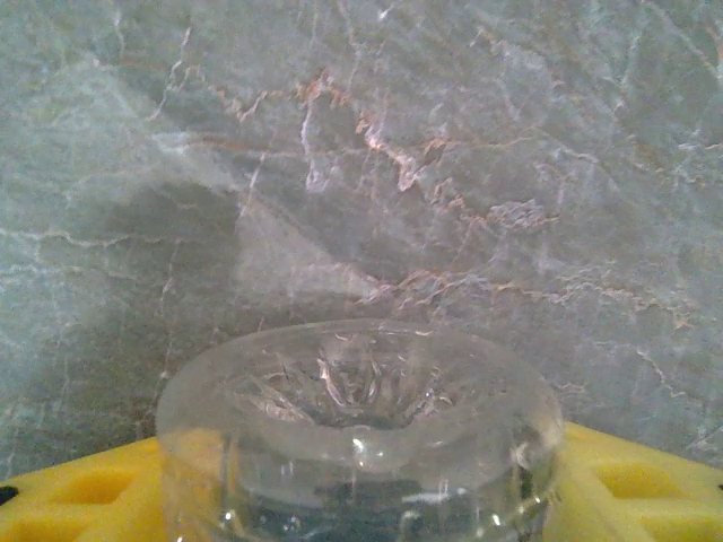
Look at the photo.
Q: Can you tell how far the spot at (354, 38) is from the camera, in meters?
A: roughly 0.110 m
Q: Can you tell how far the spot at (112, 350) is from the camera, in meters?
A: roughly 0.096 m
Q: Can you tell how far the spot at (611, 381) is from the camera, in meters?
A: roughly 0.155 m
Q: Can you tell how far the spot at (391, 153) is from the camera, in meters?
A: roughly 0.116 m
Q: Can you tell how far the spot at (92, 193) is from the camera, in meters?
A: roughly 0.092 m
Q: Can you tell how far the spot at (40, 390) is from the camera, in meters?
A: roughly 0.091 m
